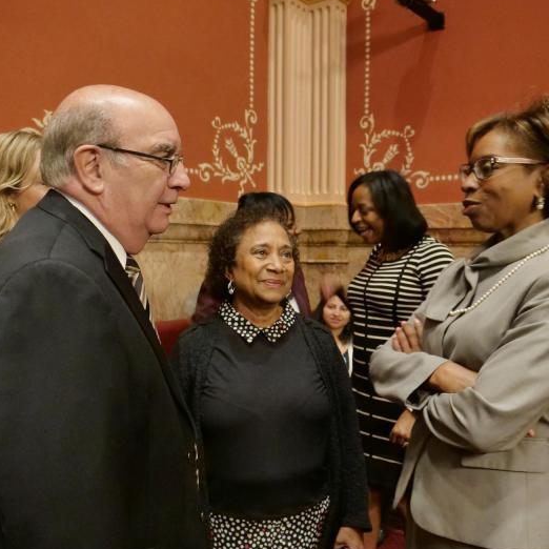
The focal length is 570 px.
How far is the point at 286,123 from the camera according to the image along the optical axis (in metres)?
3.72

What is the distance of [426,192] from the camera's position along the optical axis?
3.55 m

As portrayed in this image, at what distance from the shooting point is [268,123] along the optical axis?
3.73 m

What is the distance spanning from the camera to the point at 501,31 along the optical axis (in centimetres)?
324

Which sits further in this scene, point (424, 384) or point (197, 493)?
point (424, 384)

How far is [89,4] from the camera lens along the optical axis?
8.71 ft

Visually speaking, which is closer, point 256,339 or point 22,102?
point 256,339

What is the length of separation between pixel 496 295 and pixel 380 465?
4.44ft

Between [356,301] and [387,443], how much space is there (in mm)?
612

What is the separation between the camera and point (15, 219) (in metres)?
1.73

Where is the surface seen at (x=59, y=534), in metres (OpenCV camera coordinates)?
(-0.29, 0.35, 0.77)

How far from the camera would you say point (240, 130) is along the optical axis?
3.49m

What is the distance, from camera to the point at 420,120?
355cm

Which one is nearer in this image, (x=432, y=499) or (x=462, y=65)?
(x=432, y=499)

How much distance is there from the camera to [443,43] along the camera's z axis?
3.42 m

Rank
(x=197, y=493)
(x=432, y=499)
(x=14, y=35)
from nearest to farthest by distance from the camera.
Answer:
1. (x=197, y=493)
2. (x=432, y=499)
3. (x=14, y=35)

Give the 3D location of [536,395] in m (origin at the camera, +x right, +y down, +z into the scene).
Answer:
(0.54, 0.25, 1.17)

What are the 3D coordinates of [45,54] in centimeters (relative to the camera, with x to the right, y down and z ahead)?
(-100, -96, 249)

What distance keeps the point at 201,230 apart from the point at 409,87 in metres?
1.60

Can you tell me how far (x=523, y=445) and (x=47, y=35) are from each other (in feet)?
7.99

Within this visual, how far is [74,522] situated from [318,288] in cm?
310

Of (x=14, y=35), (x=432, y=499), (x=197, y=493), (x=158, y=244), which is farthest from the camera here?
(x=158, y=244)

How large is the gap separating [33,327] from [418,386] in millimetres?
893
